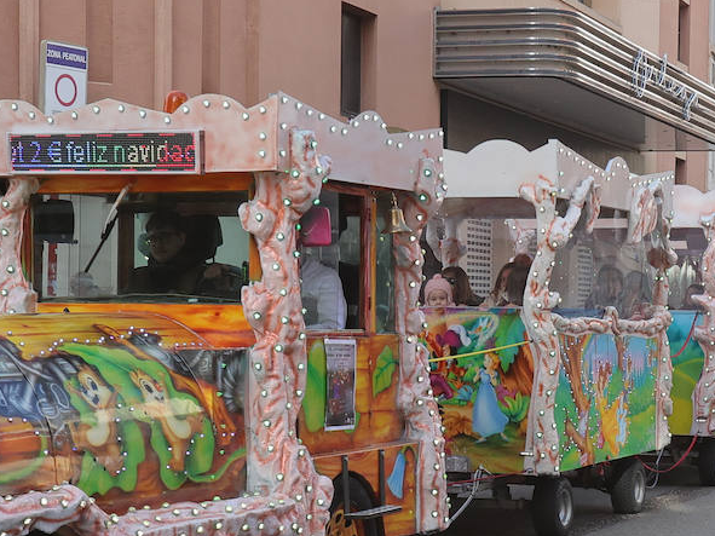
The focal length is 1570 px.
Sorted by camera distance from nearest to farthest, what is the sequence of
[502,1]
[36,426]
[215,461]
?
[36,426], [215,461], [502,1]

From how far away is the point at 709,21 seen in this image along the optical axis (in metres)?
37.1

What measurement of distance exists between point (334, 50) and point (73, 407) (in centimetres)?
1347

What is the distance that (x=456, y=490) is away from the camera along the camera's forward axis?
10.8 metres

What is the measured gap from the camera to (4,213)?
7.81 metres

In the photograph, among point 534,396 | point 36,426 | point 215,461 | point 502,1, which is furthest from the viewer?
point 502,1

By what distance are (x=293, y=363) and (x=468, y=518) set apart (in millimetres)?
5478

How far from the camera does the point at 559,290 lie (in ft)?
38.8

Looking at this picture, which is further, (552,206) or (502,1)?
(502,1)

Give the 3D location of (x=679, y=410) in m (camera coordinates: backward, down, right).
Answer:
(-14.60, 1.32, 2.97)

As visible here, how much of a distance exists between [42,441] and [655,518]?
7639 mm

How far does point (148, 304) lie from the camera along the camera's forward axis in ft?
24.8

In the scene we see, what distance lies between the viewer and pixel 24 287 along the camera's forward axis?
7.82m

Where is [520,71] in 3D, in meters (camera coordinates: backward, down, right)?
(-21.73, -2.67, 2.22)

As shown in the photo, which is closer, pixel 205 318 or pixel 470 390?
pixel 205 318

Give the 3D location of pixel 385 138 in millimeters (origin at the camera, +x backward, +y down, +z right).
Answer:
(-8447, -690, 147)

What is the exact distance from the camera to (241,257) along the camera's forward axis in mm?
7468

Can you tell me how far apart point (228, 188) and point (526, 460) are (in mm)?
4151

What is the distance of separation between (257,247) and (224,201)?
0.31 meters

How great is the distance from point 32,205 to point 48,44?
3389mm

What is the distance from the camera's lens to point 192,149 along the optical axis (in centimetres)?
729

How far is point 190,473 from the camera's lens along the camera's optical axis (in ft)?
22.5

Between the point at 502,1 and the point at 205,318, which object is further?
the point at 502,1
